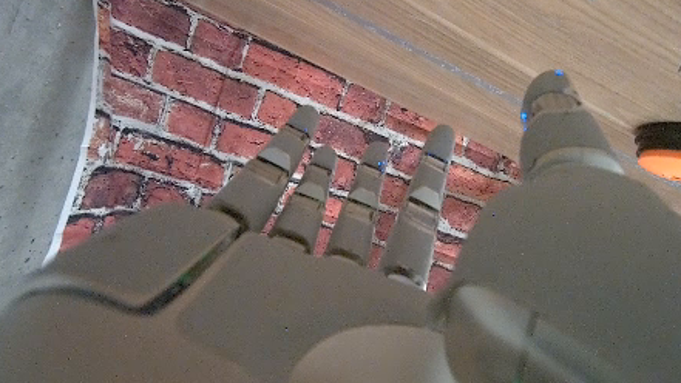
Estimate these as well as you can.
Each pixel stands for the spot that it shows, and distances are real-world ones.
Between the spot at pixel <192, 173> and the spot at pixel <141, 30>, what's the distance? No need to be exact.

24 centimeters

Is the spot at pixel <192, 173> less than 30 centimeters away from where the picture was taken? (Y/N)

N

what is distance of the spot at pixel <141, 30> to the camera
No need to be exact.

60 centimeters

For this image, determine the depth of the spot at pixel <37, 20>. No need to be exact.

46 centimeters

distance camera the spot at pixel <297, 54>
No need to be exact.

63 centimeters

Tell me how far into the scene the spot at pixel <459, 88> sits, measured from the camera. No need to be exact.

47 centimeters

